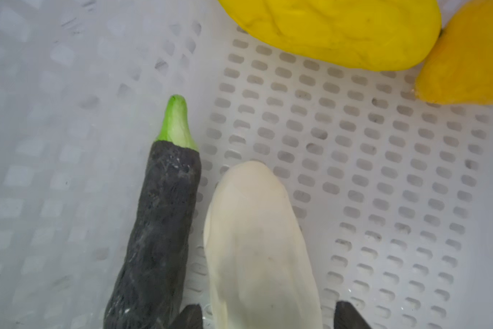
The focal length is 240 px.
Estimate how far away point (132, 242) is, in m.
0.125
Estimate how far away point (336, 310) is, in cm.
9.6
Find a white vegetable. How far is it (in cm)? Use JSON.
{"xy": [263, 291], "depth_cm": 10.5}
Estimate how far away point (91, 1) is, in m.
0.089
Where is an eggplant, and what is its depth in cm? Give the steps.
Position in the image: (143, 306)
Opposite edges: (127, 245), (186, 262)
Span in pixels = √((186 - 127)² + (262 - 245)²) = 61 px
Real span ≈ 3.0 cm
Distance from the camera = focal length · real span / span in pixels = 240 · 3.0 / 61 = 11.8 cm
